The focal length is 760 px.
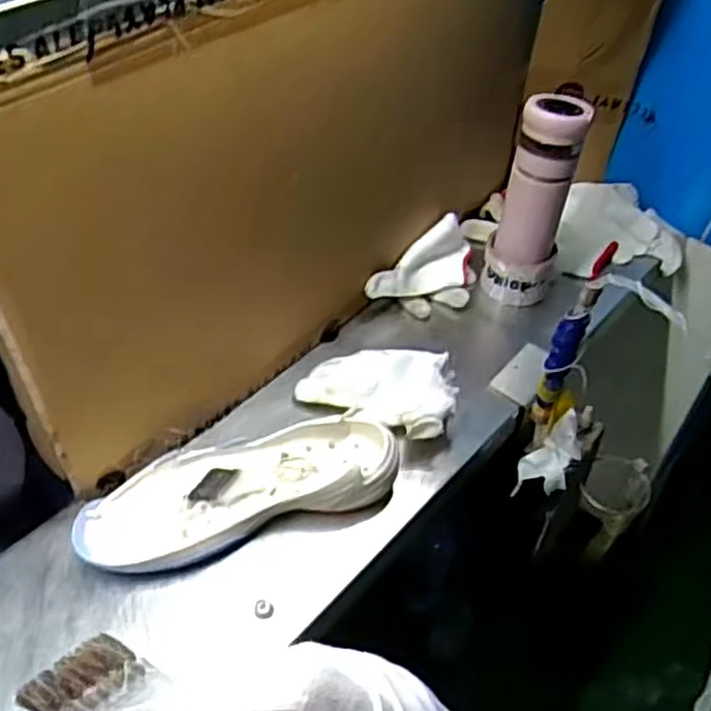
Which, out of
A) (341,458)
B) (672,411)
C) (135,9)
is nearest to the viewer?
(135,9)

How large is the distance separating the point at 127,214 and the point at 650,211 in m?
0.720

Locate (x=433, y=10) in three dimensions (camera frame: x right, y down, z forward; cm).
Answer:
(9.0, -39.7, 87.4)

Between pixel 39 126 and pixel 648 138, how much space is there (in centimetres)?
79.0

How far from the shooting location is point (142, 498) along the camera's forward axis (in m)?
0.679

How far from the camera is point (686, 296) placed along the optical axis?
1.086m

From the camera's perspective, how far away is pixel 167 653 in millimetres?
606

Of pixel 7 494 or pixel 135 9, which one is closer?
pixel 135 9

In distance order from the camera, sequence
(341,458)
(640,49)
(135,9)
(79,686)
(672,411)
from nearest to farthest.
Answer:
(79,686)
(135,9)
(341,458)
(640,49)
(672,411)

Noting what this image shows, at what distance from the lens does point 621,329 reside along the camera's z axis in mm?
1236

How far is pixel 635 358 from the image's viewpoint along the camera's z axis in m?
1.229

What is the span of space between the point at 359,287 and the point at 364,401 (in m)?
0.161

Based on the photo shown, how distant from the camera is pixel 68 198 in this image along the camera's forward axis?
1.772ft

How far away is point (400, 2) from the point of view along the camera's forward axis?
0.872 metres

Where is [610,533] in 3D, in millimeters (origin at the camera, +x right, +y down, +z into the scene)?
(327, 229, 974)

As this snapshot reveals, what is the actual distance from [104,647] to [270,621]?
0.355 metres

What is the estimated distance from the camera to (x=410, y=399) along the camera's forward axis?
770 mm

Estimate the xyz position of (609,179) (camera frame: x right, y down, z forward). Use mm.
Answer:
(350, -243, 1047)

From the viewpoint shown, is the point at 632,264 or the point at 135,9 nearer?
the point at 135,9

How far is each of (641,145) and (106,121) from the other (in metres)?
0.738

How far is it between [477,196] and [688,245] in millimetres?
297

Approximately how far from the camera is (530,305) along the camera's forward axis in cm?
92.9

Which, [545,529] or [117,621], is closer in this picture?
[117,621]
